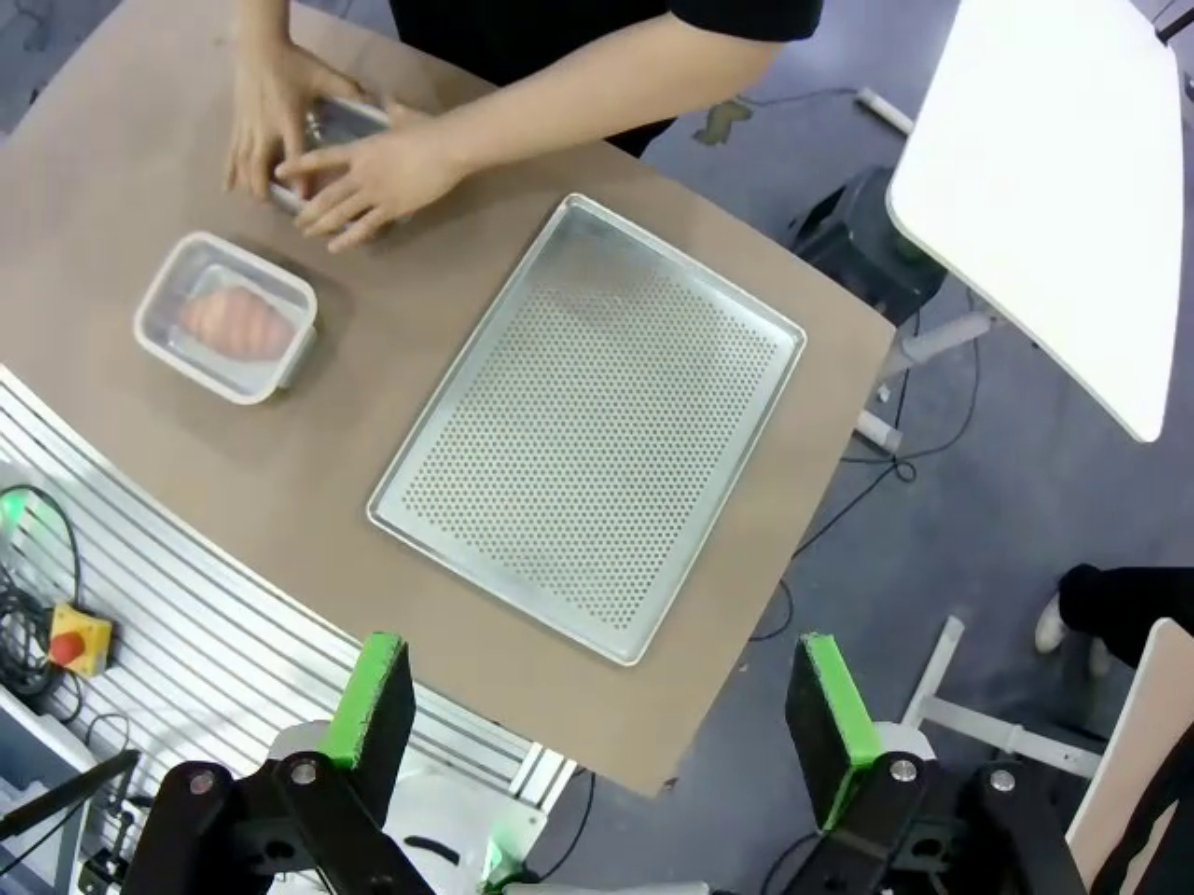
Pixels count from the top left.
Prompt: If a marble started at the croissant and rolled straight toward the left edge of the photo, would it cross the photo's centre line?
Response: No.

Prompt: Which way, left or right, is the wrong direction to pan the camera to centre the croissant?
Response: Right.

